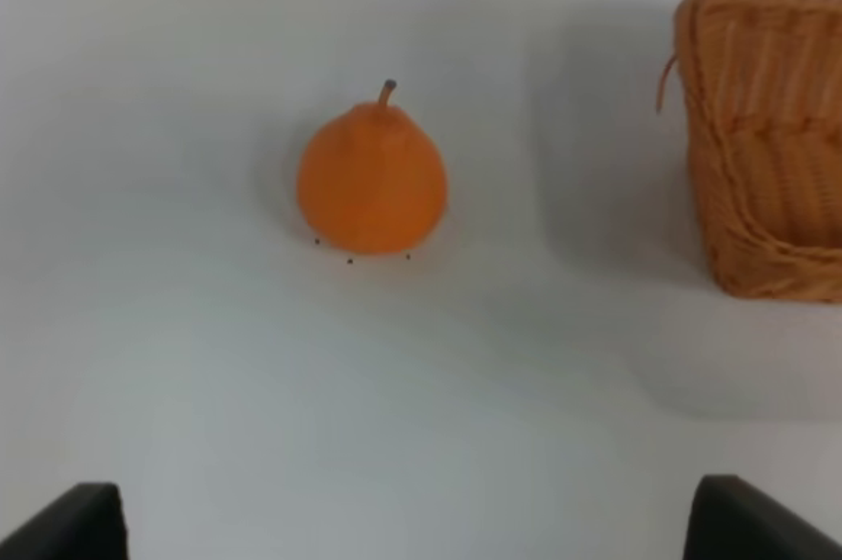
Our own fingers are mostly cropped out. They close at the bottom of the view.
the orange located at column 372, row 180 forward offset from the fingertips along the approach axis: 342 mm.
